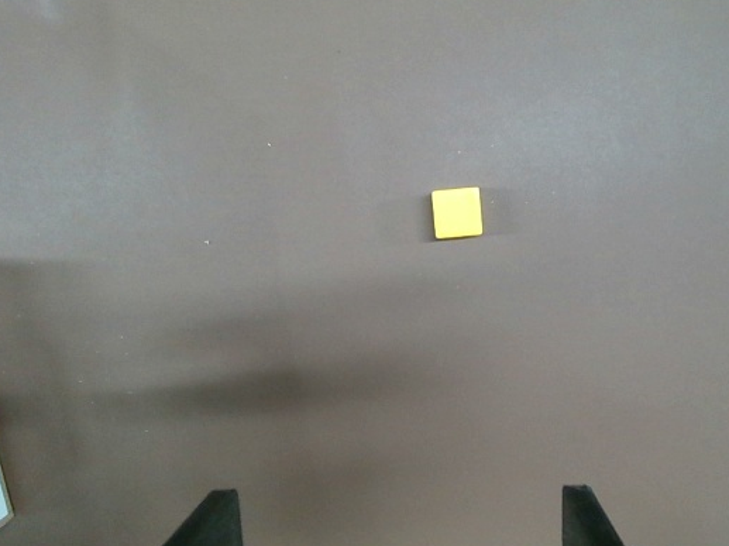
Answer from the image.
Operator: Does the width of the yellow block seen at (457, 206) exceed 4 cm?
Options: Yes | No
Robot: Yes
